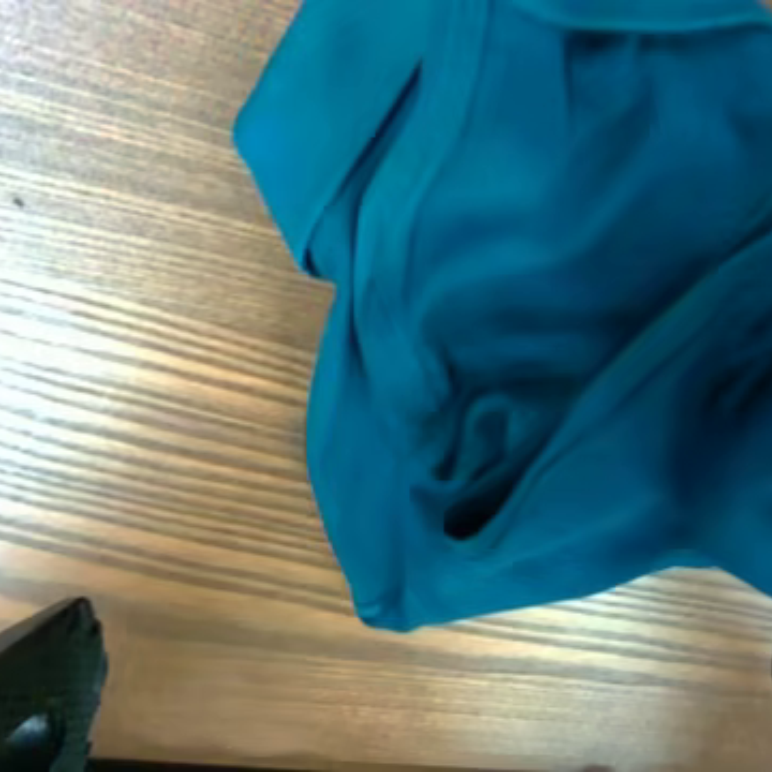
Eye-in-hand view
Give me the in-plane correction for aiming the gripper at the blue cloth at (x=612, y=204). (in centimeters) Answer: right by 4.9, then up by 3.0
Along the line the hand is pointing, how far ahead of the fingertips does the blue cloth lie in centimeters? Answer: 13.6
